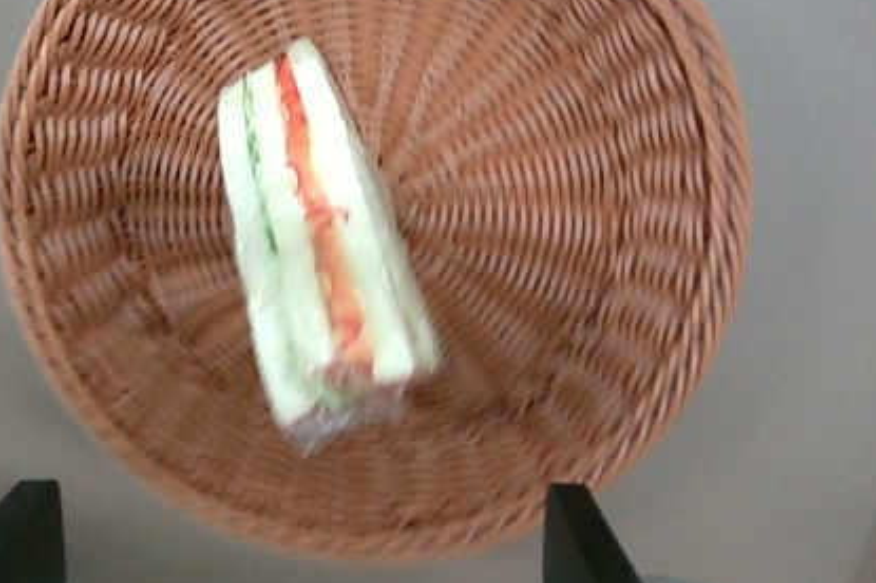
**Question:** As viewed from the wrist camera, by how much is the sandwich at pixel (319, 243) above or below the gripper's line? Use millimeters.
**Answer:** Up 29 mm

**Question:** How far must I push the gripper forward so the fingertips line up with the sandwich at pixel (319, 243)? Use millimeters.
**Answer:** Approximately 121 mm

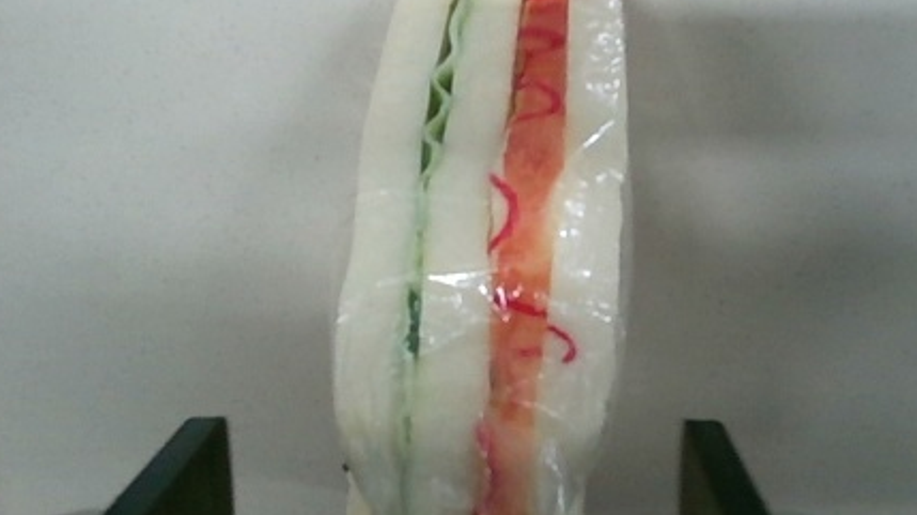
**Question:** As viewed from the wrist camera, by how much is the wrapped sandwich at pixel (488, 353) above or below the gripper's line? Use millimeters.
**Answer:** Up 30 mm

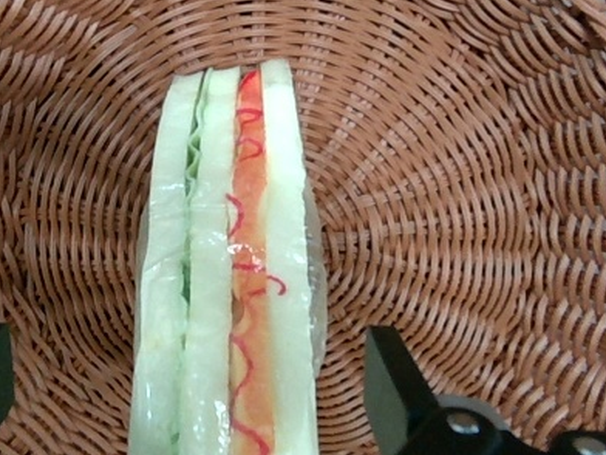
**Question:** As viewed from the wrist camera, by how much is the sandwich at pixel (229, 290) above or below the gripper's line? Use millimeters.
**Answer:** Up 9 mm

